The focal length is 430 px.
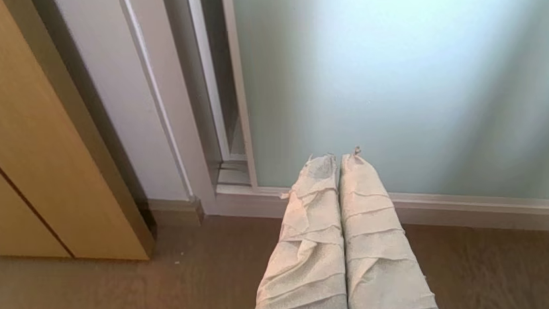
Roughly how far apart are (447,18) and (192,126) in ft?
1.303

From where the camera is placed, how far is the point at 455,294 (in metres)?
0.766

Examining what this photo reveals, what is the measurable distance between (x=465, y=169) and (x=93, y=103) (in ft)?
2.052

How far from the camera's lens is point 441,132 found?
2.315ft

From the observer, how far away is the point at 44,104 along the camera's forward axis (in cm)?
50.3

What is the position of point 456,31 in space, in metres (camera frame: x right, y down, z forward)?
(0.240, -0.161, 0.571)

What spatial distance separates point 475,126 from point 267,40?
0.361 m

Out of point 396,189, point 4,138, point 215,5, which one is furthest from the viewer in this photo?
point 396,189

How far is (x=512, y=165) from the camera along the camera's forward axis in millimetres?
749

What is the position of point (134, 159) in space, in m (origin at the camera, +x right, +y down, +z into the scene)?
(-0.235, 0.009, 0.740)

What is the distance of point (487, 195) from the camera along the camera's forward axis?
81.6 cm

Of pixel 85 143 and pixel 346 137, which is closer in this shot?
pixel 85 143

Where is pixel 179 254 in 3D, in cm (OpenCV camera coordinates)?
(-18.1, 19.2, 82.4)

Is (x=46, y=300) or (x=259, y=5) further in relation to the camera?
(x=46, y=300)

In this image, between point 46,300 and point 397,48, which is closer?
point 397,48

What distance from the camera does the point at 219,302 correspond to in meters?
0.763

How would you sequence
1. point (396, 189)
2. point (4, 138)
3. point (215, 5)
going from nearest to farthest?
1. point (4, 138)
2. point (215, 5)
3. point (396, 189)

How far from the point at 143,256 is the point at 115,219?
12.8 cm

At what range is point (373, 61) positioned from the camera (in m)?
0.618

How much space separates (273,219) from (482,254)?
16.57 inches

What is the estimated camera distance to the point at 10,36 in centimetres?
43.6

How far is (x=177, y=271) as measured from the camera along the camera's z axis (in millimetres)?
803

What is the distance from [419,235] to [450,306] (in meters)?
0.152
